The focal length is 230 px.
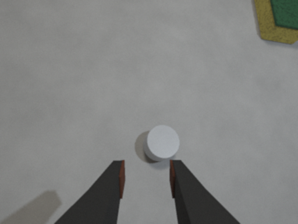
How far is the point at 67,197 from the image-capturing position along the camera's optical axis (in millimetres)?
238

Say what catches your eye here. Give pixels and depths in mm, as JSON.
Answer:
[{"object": "sponge", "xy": [278, 20], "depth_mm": 344}, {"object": "cylinder", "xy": [161, 143], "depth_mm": 255}]

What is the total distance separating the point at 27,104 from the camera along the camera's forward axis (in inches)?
10.27

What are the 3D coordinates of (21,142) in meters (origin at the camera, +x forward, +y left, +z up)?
(0.246, 0.137, -0.033)

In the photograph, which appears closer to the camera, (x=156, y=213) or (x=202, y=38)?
(x=156, y=213)

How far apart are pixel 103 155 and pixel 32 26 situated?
0.192 metres

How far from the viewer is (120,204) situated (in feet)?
0.811

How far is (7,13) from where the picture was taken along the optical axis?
0.294 meters

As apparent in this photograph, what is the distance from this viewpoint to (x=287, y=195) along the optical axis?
293 millimetres

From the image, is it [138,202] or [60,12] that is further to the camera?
[60,12]

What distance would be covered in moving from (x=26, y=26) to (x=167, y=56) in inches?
7.45

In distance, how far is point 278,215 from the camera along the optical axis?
281 mm

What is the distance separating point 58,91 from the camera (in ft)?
0.899

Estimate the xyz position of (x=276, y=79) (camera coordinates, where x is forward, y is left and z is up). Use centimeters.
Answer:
(35.5, -19.8, 5.0)

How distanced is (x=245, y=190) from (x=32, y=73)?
0.296 metres

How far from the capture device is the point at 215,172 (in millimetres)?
282

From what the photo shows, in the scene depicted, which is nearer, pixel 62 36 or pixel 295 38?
pixel 62 36

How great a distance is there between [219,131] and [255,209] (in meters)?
0.102
